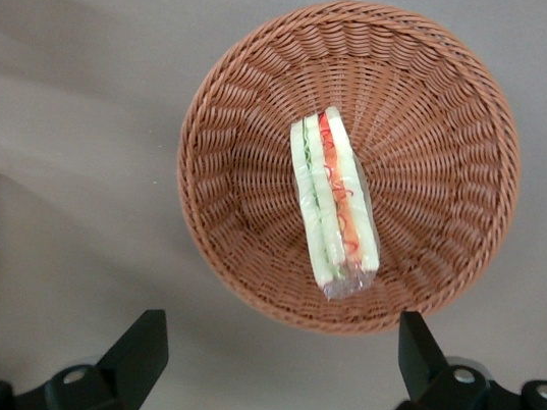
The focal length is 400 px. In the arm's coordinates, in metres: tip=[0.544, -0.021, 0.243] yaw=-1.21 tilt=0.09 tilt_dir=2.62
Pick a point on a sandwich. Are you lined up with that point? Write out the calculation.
Sandwich: at (333, 204)
Spot straight below the gripper: (311, 218)
Offset right in the image ≈ 0.017 m
Offset up in the image ≈ 0.010 m
Image right, in the arm's axes = (cos(yaw), sin(yaw)) = (cos(-1.21), sin(-1.21)) = (0.353, -0.936)
Image up, in the arm's axes = (-sin(yaw), cos(yaw)) = (0.936, 0.353)
Move = offset right * image right + offset up * image up = 0.017 * (0.353, -0.936) + 0.010 * (0.936, 0.353) = (0.015, -0.012) m
Goal = tip + move = (0.544, -0.021) + (0.015, -0.012) = (0.559, -0.033) m
Length of the move = sqrt(0.015^2 + (-0.012)^2) = 0.019 m
Lined up (within 0.02 m)? 0.019 < 0.02, so yes
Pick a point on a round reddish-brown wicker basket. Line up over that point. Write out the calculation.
Round reddish-brown wicker basket: at (436, 72)
Spot straight below the gripper: (311, 218)
Offset right in the image ≈ 0.101 m
Offset up in the image ≈ 0.108 m
Image right, in the arm's axes = (cos(yaw), sin(yaw)) = (cos(-1.21), sin(-1.21)) = (0.353, -0.936)
Image up, in the arm's axes = (-sin(yaw), cos(yaw)) = (0.936, 0.353)
Move = offset right * image right + offset up * image up = 0.101 * (0.353, -0.936) + 0.108 * (0.936, 0.353) = (0.137, -0.056) m
Goal = tip + move = (0.544, -0.021) + (0.137, -0.056) = (0.681, -0.077) m
Length of the move = sqrt(0.137^2 + (-0.056)^2) = 0.148 m
Lined up to begin with (within 0.02 m)? 0.148 >= 0.02, so no
